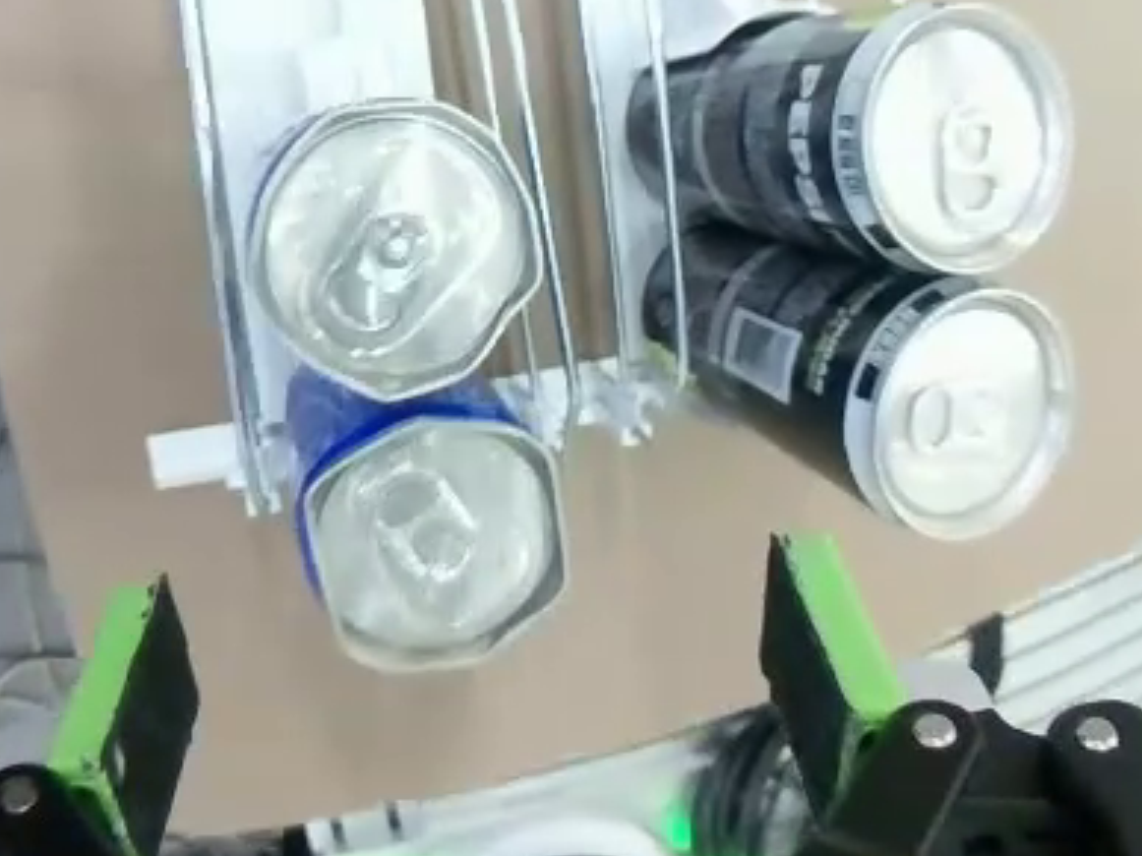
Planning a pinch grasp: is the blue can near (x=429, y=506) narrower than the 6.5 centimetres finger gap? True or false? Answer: true
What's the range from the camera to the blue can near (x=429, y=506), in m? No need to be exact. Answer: around 0.19 metres
